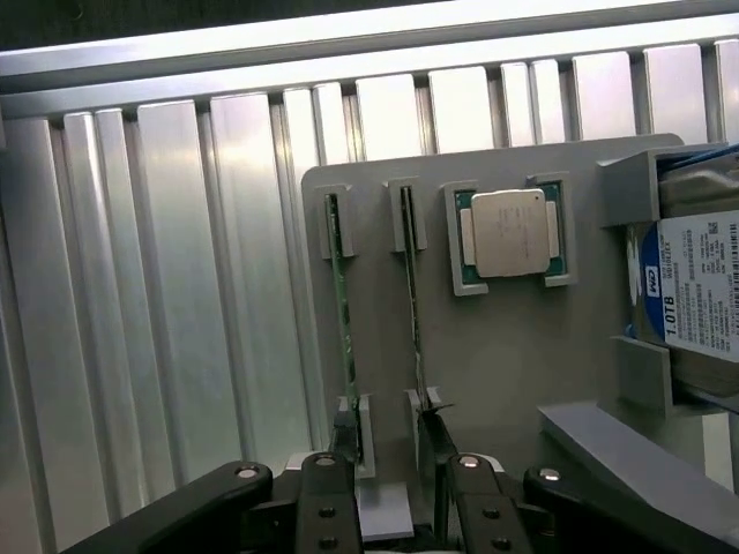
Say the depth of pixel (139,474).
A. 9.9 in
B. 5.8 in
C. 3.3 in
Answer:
A
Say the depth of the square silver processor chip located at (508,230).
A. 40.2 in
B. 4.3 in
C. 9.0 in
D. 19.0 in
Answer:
C
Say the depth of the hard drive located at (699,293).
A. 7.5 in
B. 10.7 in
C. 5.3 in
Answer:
A
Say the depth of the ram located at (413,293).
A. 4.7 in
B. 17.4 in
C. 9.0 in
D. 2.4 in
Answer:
C
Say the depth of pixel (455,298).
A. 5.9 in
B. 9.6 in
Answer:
B
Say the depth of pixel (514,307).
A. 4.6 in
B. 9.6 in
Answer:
B
